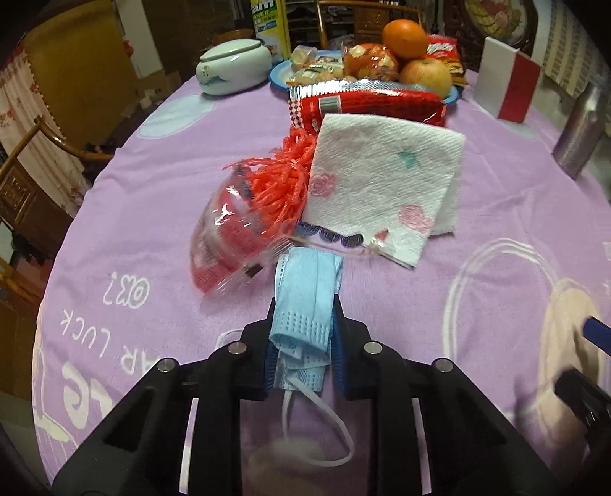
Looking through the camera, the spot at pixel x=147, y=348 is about 12.3 cm away.
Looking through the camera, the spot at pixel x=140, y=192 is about 20.7 cm away.
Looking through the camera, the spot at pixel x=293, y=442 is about 9.2 cm away.
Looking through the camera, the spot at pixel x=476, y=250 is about 14.3 cm away.
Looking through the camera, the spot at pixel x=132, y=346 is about 12.4 cm away.
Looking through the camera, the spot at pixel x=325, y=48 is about 80.8 cm away.
